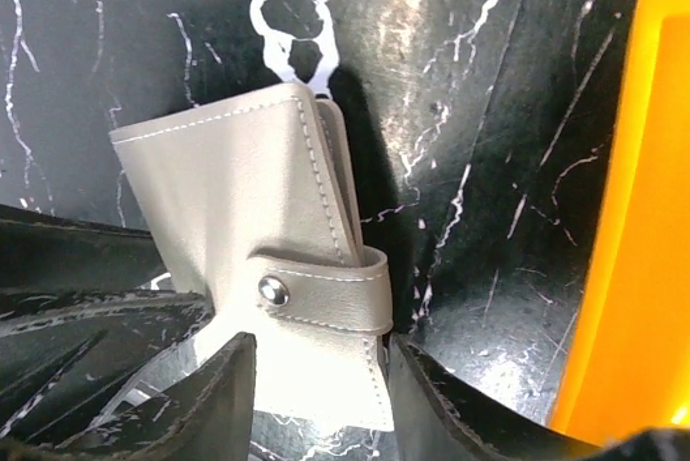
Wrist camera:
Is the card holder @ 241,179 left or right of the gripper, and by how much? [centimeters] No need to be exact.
2 centimeters to the left
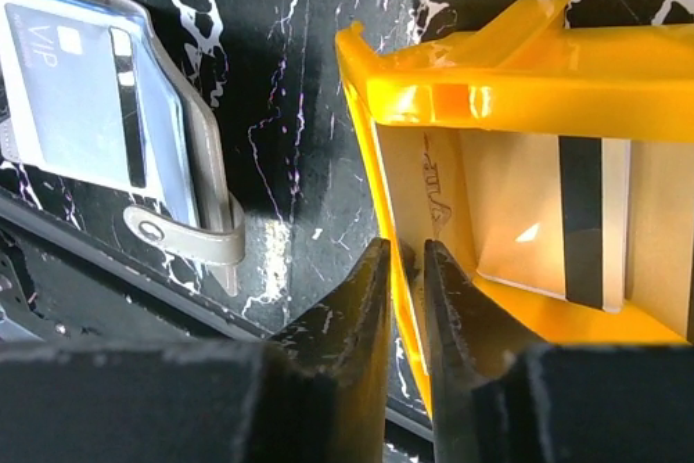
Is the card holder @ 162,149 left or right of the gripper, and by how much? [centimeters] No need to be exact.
10 centimeters to the left
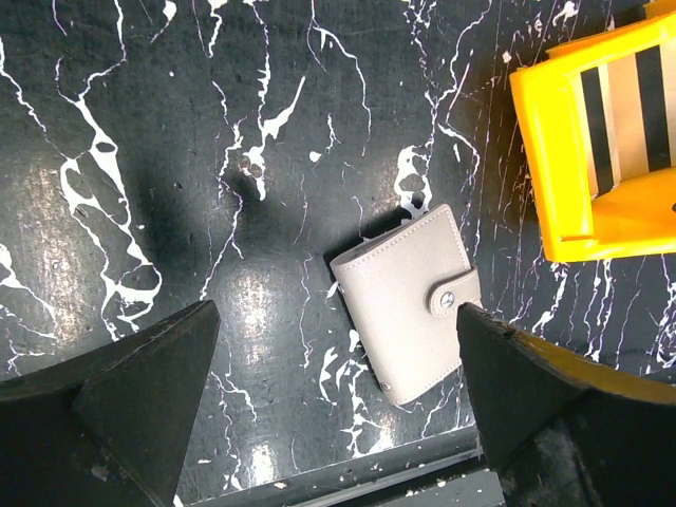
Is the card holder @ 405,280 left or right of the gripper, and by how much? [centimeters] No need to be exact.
4 centimeters to the right
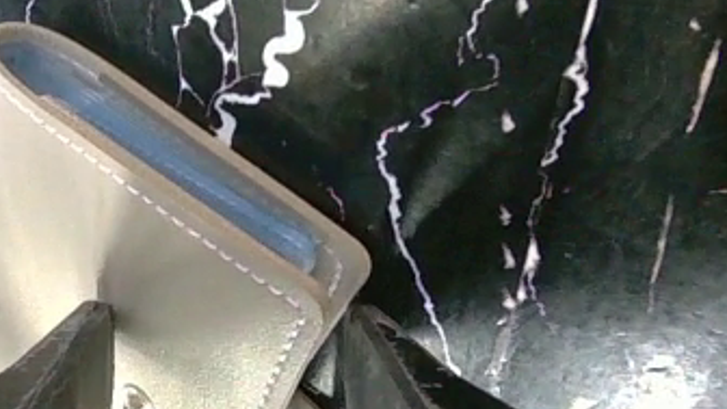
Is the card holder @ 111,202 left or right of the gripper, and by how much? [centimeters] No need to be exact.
2 centimeters to the left
